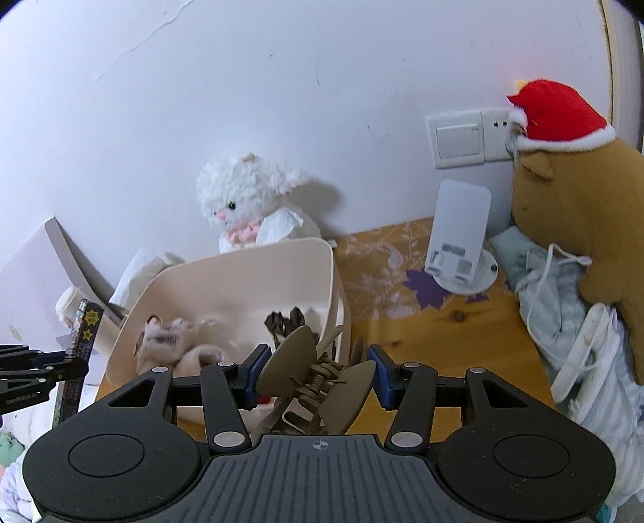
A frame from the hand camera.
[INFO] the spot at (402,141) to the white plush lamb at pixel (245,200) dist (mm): 245
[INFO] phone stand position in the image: (459,241)
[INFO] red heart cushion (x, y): red heart cushion not found
